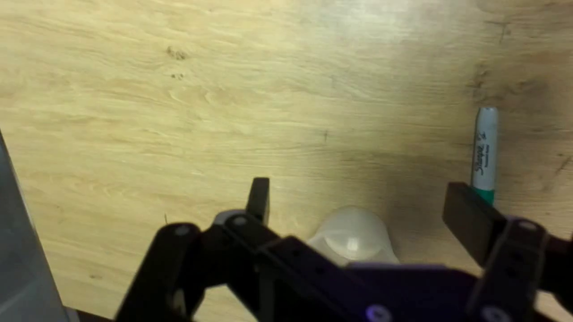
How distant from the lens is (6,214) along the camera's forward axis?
4.206 ft

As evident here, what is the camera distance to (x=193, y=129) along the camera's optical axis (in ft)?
1.41

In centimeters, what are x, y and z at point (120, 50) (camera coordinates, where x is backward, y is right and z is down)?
(-41.1, -21.0, -14.0)

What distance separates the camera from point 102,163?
0.50m

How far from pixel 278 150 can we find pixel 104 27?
0.26 metres

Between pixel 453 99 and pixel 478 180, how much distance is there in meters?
0.09

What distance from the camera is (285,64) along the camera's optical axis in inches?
14.23

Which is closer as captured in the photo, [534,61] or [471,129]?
[534,61]

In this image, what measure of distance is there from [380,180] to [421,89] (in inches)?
4.45

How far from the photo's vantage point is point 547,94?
1.005ft

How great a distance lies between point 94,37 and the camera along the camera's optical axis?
41.3 cm

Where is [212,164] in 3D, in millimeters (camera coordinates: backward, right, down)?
(-444, -102, 3)

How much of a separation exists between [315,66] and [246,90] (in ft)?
0.29

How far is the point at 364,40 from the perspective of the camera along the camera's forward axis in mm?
330

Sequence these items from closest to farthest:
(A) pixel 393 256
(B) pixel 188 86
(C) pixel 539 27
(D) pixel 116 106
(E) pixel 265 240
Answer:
(E) pixel 265 240 < (C) pixel 539 27 < (A) pixel 393 256 < (B) pixel 188 86 < (D) pixel 116 106

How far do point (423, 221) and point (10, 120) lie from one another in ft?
2.04

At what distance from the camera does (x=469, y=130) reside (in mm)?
337

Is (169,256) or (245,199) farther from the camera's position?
(245,199)

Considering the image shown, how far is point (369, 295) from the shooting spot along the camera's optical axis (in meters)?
0.07

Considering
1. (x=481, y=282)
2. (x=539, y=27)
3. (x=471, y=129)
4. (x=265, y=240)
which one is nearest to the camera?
(x=481, y=282)

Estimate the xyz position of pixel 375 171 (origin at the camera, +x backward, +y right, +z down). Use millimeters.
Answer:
(-383, 102, 11)

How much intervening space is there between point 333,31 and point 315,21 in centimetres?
2.2

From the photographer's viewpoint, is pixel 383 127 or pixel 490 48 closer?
pixel 490 48
